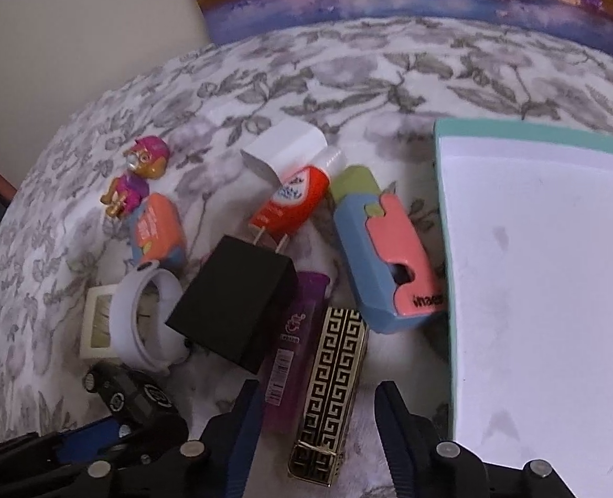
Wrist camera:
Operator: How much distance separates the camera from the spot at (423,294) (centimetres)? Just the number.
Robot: 12.7
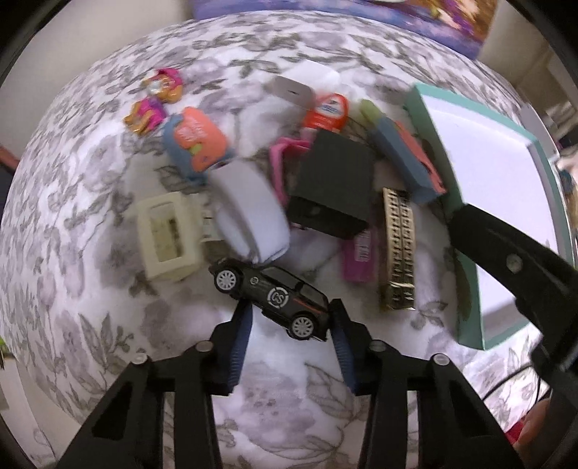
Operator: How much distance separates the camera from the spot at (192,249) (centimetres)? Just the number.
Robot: 11.7
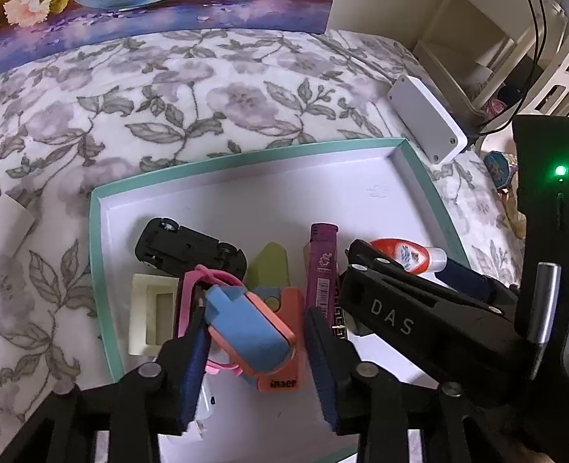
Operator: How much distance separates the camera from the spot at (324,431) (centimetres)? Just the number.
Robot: 17.5
